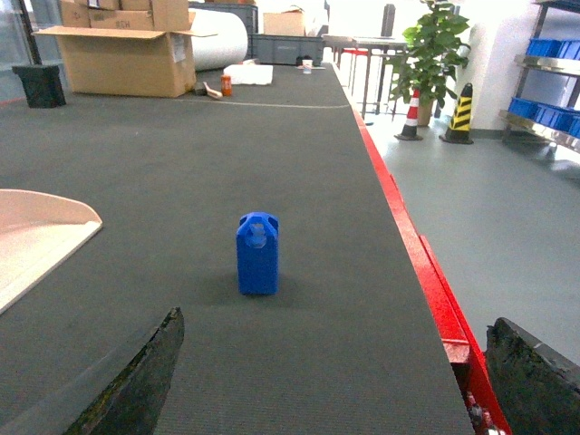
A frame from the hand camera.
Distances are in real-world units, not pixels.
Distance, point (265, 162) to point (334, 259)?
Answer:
Point (334, 259) lies at a distance from point (265, 162) of about 43.0 cm.
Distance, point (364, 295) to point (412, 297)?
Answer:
Point (412, 297) lies at a distance from point (364, 295) of about 5.8 cm.
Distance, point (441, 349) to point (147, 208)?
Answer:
Point (147, 208) lies at a distance from point (441, 349) of about 50.6 cm.
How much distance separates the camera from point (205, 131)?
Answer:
Point (205, 131) has a depth from the camera of 106.7 cm.
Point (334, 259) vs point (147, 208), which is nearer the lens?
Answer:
Depth-wise, of point (334, 259) and point (147, 208), the nearer is point (334, 259).
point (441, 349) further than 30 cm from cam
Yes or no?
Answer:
Yes
